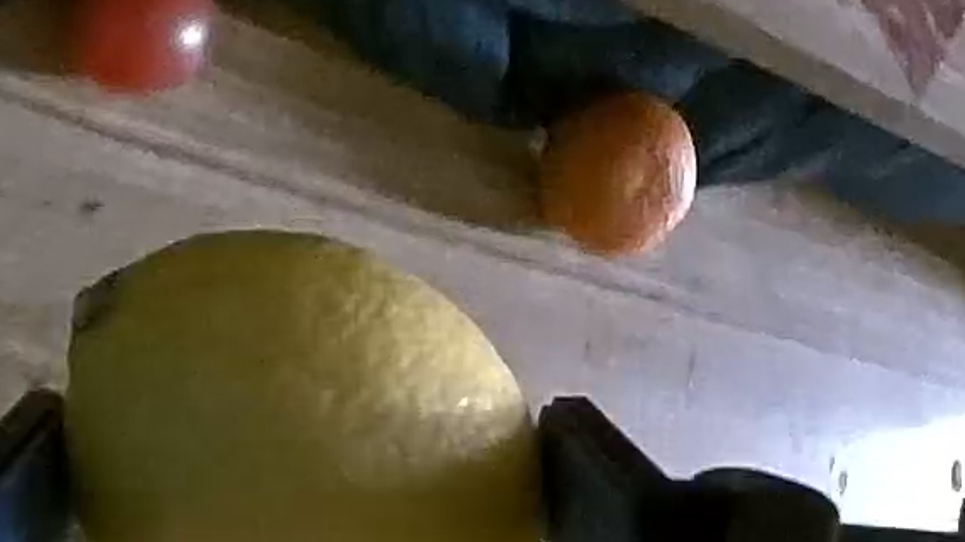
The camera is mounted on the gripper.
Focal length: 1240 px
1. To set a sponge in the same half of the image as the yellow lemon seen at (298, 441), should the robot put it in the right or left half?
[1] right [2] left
2
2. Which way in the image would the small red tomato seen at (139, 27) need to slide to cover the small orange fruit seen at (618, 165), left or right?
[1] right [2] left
1
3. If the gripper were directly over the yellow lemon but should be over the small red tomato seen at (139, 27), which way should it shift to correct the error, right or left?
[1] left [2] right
1
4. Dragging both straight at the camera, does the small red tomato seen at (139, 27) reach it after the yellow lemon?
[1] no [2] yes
2
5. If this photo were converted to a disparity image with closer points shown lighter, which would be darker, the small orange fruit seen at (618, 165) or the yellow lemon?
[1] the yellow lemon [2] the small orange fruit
2
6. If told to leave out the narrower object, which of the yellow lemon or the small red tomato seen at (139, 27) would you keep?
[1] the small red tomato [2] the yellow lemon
2
